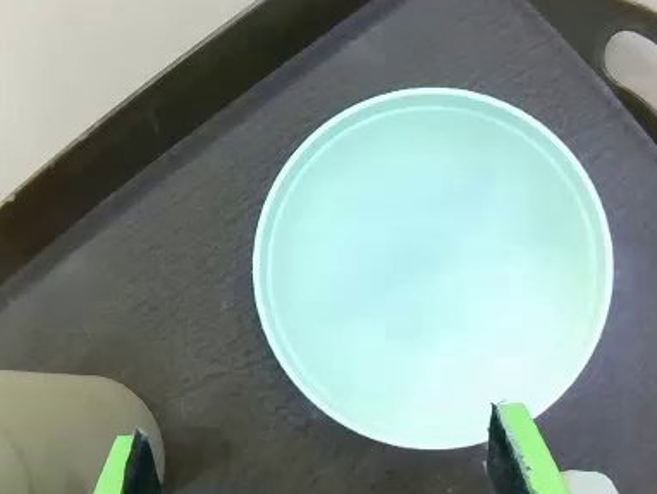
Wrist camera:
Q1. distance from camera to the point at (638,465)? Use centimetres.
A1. 22.5

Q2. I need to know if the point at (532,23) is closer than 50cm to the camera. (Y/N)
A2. Y

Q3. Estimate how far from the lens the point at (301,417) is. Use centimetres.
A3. 24.4

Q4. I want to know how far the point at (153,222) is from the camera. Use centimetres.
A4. 26.2

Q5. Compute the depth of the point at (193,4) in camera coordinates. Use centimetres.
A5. 27.8

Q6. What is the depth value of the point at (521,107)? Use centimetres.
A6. 24.9

